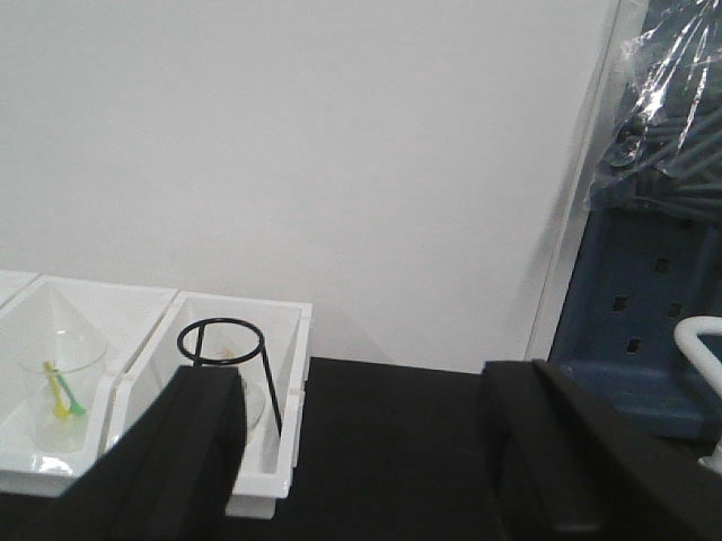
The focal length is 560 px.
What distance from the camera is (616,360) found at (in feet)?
2.370

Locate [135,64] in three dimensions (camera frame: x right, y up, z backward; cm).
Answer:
(-24.5, 20.7, -61.7)

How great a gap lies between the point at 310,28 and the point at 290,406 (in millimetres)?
390

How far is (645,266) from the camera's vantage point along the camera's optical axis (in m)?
0.673

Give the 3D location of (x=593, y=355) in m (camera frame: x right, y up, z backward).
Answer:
(0.296, -0.130, -0.719)

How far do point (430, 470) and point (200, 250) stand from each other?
0.373 meters

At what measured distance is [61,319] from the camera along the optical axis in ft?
2.121

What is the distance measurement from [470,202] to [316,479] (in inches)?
13.97

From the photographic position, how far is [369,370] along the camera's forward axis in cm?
74.4

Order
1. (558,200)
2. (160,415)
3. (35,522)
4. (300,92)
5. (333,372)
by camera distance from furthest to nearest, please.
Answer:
(333,372)
(558,200)
(300,92)
(160,415)
(35,522)

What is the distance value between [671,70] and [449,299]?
349mm

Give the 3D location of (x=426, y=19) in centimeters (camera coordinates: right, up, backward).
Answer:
(7.0, 24.9, -59.8)

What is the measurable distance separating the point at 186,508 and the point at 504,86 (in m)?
0.621

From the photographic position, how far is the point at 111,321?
0.657m

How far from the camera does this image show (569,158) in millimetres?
654

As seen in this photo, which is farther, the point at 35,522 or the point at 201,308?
the point at 201,308

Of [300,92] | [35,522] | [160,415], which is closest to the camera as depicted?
[35,522]

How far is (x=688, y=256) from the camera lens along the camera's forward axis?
66.7 centimetres

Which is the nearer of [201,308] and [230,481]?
[230,481]

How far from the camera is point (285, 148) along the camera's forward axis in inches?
25.60

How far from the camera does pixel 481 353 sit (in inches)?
29.68

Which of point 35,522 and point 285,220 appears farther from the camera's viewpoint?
point 285,220

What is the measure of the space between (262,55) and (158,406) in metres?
0.575
